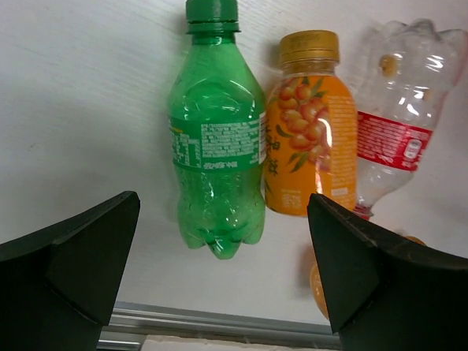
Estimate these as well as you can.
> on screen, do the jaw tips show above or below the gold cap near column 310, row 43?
Below
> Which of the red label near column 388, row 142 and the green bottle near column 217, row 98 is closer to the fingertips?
The green bottle
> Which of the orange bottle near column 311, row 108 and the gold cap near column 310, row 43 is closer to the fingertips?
The orange bottle
